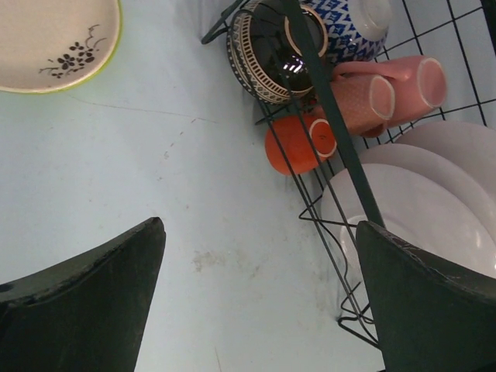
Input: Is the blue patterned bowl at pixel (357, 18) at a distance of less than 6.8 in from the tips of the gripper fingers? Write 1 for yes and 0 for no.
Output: 0
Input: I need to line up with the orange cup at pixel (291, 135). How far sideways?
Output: 3.1 cm right.
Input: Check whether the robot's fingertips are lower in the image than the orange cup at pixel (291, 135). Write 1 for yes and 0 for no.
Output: 1.
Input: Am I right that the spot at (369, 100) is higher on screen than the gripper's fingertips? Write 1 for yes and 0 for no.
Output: 1.
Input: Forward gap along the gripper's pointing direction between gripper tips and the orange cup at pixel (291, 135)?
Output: It's 17.0 cm.
